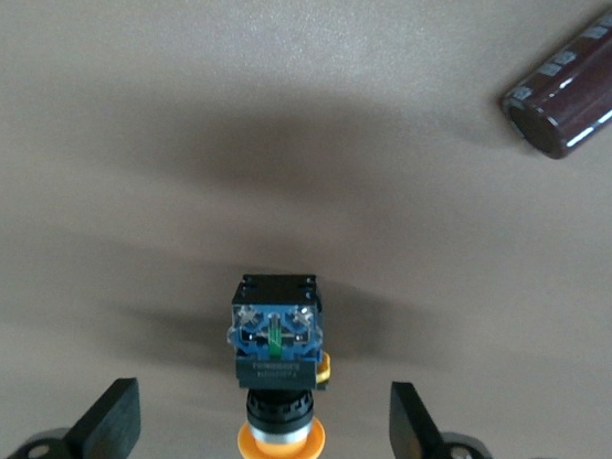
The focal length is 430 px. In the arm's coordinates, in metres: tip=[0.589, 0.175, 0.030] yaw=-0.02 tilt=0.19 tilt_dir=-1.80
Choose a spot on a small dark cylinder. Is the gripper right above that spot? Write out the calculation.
Small dark cylinder: at (594, 78)
Going straight down, the gripper lands at: (269, 380)
Error right in the image ~ 0.106 m
Error up in the image ~ 0.111 m
Image right, in the arm's axes = (cos(yaw), sin(yaw)) = (cos(-0.02), sin(-0.02)) = (1.000, -0.020)
Image up, in the arm's axes = (-sin(yaw), cos(yaw)) = (0.020, 1.000)
Move = error right * image right + error up * image up = 0.106 * (1.000, -0.020) + 0.111 * (0.020, 1.000) = (0.108, 0.109) m
Goal = tip + move = (0.589, 0.175) + (0.108, 0.109) = (0.697, 0.284) m
Distance to move = sqrt(0.108**2 + 0.109**2) = 0.153 m
Lined up (within 0.02 m)? 0.153 >= 0.02, so no
